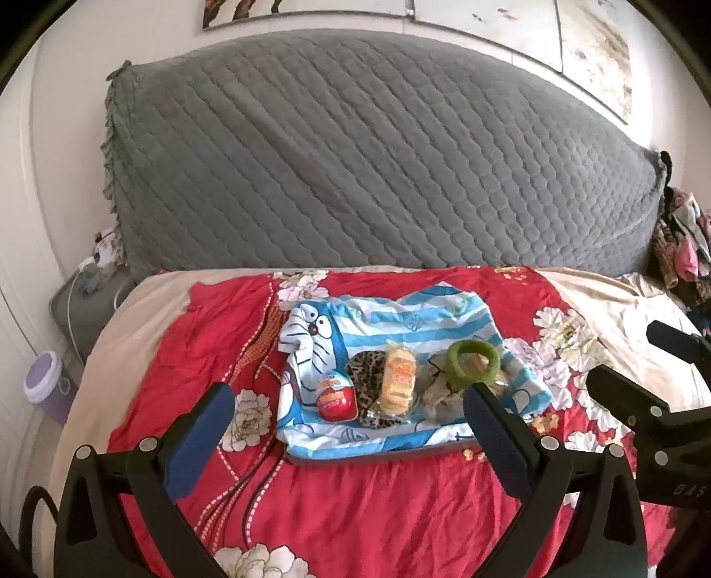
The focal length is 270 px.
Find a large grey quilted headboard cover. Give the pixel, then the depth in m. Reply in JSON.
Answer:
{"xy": [378, 169], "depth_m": 0.537}

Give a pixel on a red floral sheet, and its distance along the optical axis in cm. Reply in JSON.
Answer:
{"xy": [200, 347], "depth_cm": 38.3}

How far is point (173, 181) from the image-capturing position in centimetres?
48.5

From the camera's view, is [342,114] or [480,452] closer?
[480,452]

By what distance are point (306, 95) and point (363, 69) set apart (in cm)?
13.7

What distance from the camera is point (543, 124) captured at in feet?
1.572

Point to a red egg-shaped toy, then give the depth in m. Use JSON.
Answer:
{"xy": [337, 401], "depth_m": 0.296}

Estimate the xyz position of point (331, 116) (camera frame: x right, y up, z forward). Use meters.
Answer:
(-0.042, 0.393, 0.474)

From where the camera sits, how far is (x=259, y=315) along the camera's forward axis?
1.471ft

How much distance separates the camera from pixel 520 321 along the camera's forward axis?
43.6 cm

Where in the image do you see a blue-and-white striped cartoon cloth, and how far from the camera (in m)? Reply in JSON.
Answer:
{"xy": [400, 320], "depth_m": 0.421}

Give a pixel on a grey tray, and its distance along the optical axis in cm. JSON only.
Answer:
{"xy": [378, 456], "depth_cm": 25.9}

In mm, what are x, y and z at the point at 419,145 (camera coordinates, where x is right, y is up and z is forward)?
(149, 347, 514)

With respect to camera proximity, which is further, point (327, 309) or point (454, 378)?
point (327, 309)

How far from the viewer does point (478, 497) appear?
0.227 meters

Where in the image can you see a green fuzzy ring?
(472, 365)

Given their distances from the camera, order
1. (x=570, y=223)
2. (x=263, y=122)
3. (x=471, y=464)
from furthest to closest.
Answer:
(x=570, y=223) > (x=263, y=122) > (x=471, y=464)

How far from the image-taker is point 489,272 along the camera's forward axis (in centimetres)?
56.3

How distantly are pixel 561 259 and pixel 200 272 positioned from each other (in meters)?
1.019

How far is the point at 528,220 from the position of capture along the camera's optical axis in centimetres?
61.1

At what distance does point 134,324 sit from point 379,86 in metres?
0.707

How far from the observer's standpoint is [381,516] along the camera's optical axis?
8.85 inches

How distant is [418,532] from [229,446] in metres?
0.235
